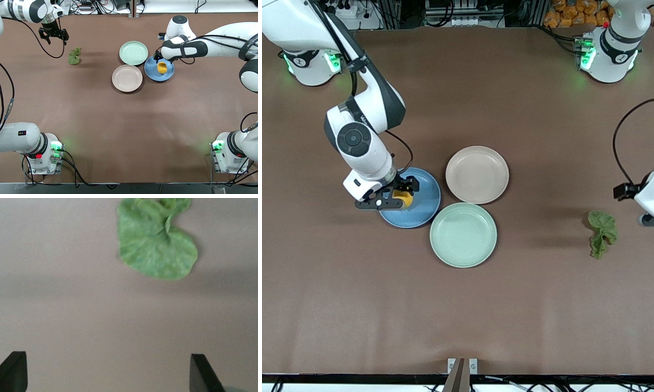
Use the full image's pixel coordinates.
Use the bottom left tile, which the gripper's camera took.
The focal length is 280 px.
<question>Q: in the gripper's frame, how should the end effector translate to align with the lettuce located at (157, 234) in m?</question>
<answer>right by 0.046 / up by 0.081</answer>
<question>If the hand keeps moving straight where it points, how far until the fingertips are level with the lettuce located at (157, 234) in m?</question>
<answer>0.168</answer>
